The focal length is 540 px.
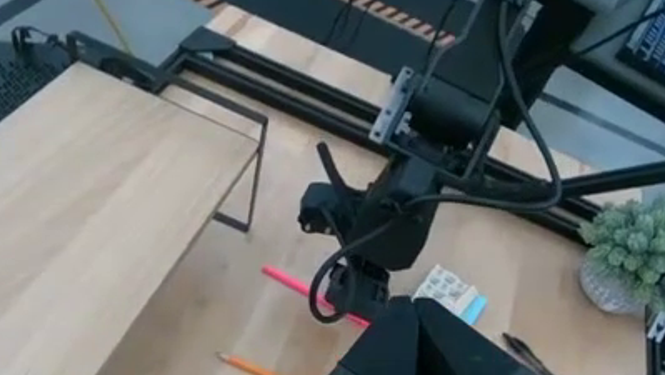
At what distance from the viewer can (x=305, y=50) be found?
2.881 ft

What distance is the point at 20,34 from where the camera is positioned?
3.755 ft

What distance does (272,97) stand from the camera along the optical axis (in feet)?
2.564

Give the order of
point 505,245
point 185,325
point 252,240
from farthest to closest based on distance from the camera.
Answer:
point 505,245 > point 252,240 > point 185,325

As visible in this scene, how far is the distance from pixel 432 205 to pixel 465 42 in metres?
0.132

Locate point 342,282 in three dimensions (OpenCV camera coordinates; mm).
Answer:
(9, 84, 472)

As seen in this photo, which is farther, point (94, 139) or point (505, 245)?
point (505, 245)

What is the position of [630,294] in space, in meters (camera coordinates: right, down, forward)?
(0.365, 0.130, 0.628)

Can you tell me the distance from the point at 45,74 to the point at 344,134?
0.688 meters

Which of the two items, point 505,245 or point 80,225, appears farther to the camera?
point 505,245

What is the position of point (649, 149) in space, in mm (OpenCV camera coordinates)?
(1432, -175, 2366)

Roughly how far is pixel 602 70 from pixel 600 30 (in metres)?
0.097

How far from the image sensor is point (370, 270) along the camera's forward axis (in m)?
0.487

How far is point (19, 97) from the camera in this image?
3.503 feet

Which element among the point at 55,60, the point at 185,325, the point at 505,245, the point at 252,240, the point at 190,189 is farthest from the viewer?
the point at 55,60

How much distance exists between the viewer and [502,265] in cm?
68.9

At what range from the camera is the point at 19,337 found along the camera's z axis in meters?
0.366

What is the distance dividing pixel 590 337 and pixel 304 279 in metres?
0.367

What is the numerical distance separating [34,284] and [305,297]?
0.280 metres

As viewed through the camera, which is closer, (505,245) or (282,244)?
(282,244)

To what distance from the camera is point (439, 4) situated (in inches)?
108.10

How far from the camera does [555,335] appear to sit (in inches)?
25.03

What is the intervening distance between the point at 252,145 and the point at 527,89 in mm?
736
